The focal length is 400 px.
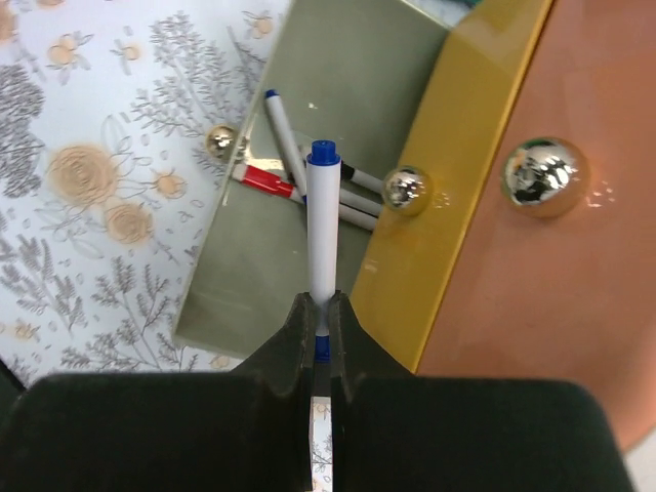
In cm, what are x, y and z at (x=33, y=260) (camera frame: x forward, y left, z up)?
(26.3, 19.5, -0.7)

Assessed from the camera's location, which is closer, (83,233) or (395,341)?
(395,341)

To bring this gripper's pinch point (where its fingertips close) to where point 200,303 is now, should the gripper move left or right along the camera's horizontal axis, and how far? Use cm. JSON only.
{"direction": "left", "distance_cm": 7.0}

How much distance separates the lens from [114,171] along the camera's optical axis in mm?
271

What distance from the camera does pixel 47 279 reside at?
266 millimetres

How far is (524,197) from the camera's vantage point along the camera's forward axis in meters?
0.113

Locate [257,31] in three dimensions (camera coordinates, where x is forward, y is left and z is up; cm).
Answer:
(28.8, 5.1, 15.8)

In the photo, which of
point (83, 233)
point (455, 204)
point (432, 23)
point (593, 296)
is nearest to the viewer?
point (593, 296)

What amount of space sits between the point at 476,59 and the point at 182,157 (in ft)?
0.650

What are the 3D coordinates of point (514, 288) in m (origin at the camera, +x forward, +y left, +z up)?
(0.119, -0.055, -0.011)

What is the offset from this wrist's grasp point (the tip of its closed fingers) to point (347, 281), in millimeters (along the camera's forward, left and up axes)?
(139, -15, -3)

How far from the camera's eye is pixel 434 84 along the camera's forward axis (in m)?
0.212

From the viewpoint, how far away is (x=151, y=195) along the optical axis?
0.279 m

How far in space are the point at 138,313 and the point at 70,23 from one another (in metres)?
0.195

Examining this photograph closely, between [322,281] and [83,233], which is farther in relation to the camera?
[83,233]

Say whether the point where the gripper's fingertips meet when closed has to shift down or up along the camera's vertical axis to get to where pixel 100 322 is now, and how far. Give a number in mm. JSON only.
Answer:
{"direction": "down", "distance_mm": 31}

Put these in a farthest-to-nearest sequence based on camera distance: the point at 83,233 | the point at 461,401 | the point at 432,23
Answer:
the point at 83,233, the point at 432,23, the point at 461,401

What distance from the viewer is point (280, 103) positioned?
259 millimetres

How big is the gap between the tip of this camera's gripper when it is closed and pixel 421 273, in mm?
42

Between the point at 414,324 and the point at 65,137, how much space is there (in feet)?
0.832

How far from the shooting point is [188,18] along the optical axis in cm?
27.5

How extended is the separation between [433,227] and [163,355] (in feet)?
0.729

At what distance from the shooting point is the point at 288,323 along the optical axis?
109mm

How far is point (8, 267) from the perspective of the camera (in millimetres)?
259

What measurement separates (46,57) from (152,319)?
0.602ft

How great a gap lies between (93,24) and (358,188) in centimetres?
20.5

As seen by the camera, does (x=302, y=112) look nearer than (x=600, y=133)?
No
